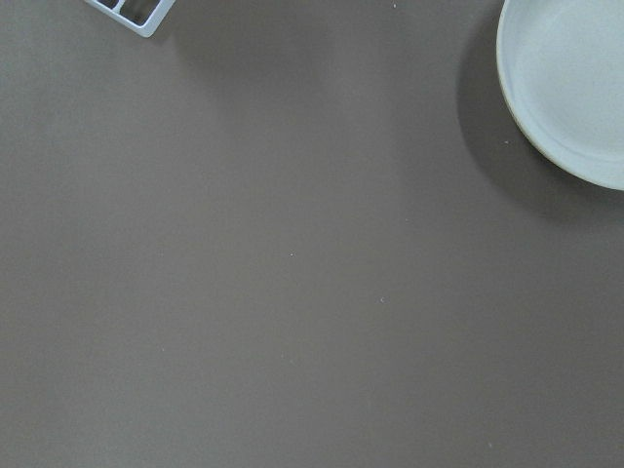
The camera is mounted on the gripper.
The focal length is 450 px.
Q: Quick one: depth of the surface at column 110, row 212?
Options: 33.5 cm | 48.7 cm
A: 33.5 cm
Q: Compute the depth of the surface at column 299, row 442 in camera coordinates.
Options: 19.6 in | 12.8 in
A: 12.8 in
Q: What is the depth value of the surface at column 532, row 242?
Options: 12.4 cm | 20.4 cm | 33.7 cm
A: 33.7 cm
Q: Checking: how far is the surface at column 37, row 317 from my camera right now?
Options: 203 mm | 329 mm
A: 329 mm
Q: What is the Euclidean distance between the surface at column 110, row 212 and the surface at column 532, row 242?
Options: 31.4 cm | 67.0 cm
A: 31.4 cm
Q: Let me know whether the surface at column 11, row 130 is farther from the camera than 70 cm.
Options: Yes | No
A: No
